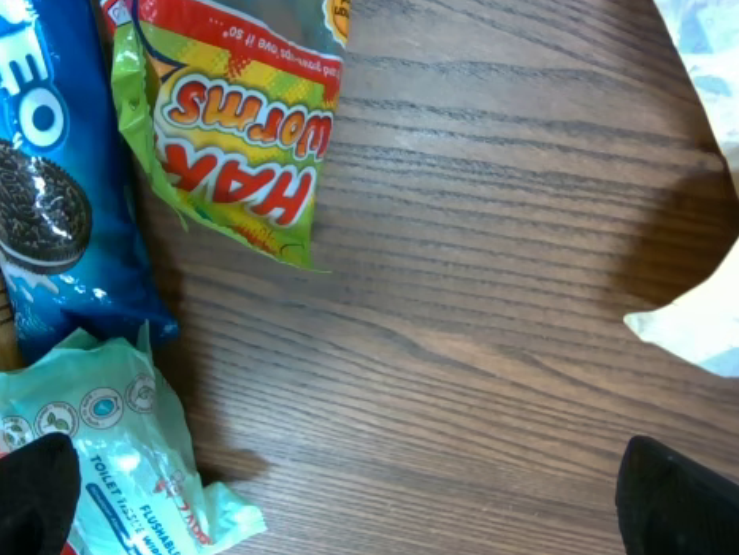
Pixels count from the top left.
From the camera's view, which way would the Oreo pack have to be slid to move it away from the gripper, left or right?
=> left
As the wrist camera sees it, which direction, left or right, brings the gripper toward contact with the teal packet near (94, 394)?
=> left
